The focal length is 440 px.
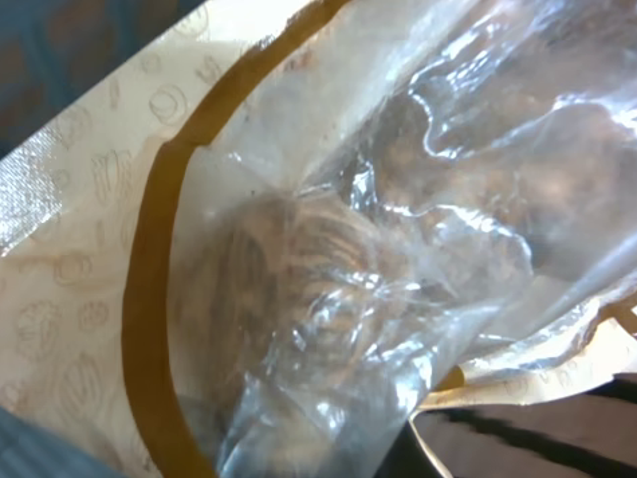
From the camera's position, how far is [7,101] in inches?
5.80

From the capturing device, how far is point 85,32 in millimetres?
154

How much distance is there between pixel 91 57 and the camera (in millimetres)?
166

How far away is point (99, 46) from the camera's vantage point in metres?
0.165

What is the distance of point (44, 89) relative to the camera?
158 millimetres

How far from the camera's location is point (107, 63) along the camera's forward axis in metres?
0.176

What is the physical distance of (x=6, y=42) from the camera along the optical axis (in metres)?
0.130

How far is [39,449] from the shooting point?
0.285 meters
